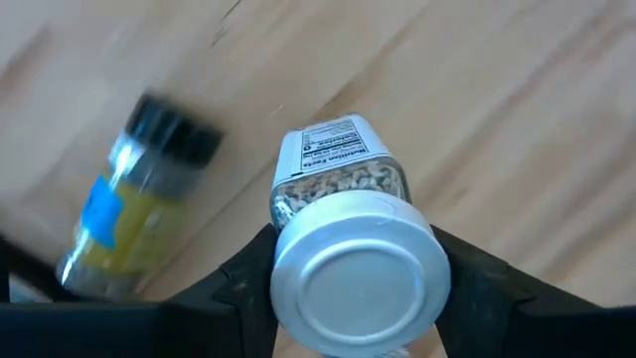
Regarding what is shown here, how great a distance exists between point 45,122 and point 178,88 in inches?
2.90

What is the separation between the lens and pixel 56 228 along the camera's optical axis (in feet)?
0.629

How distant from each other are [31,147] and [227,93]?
111 mm

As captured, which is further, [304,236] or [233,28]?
[233,28]

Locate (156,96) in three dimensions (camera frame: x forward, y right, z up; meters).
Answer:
(0.182, -0.093, 0.048)

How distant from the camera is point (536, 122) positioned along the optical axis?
0.235m

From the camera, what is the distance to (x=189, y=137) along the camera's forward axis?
0.507ft

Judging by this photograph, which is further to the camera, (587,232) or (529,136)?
(587,232)

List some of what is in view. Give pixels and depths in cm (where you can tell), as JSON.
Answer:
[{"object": "clear spice jar", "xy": [342, 199]}, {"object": "blue label", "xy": [101, 212], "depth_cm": 15.3}]

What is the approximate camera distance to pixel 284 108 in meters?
0.198

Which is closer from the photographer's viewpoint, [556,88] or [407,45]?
[407,45]

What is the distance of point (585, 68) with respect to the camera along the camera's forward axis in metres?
0.230

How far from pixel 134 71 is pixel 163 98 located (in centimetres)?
2.0

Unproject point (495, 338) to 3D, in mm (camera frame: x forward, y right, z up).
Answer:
(62, 34, -30)

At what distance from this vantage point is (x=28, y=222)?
18.8cm

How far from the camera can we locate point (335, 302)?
0.077 meters

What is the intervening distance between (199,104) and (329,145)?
0.109 meters

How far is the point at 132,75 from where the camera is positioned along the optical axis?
0.177 m
